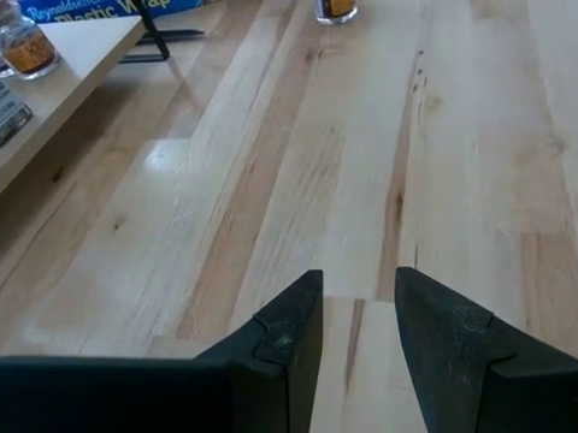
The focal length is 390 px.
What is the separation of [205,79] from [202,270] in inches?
8.33

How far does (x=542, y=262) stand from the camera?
0.617ft

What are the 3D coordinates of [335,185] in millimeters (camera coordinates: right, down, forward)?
(31, -20, 256)

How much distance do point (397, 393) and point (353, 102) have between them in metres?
0.21

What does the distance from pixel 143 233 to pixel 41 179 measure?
138 millimetres

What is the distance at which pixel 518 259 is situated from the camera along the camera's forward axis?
7.59 inches

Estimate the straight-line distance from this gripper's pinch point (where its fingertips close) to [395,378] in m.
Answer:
0.09

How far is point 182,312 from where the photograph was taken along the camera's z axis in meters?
0.23

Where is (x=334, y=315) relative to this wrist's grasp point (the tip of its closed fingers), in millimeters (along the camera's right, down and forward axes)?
(5, 32, 95)

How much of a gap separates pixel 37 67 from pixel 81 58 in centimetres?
3.6

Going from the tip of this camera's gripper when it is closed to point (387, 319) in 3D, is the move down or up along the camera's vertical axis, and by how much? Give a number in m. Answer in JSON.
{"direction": "down", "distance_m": 0.032}

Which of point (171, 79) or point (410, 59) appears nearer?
point (410, 59)

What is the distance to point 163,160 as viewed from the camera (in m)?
0.32

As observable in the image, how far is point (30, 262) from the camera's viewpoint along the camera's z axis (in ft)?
0.95

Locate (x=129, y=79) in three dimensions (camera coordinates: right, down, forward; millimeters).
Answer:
(-163, -140, 414)

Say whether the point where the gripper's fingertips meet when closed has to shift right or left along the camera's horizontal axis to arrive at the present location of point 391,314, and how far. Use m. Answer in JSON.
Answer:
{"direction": "right", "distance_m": 0.034}

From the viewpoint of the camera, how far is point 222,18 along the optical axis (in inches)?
17.56

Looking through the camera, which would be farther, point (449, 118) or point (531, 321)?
point (449, 118)

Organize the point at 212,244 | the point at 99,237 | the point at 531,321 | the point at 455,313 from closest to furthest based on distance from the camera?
1. the point at 455,313
2. the point at 531,321
3. the point at 212,244
4. the point at 99,237

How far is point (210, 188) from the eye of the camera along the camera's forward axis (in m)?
0.29

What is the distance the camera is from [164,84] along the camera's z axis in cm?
39.0

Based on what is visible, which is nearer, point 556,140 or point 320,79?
point 556,140

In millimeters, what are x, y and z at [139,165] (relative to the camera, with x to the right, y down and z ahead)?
(-120, -41, 323)

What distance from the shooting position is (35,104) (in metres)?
0.34

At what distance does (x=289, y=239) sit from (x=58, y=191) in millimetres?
210

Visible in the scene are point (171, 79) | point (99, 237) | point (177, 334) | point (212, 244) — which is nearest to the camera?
point (177, 334)

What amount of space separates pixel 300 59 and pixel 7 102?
23.3 cm
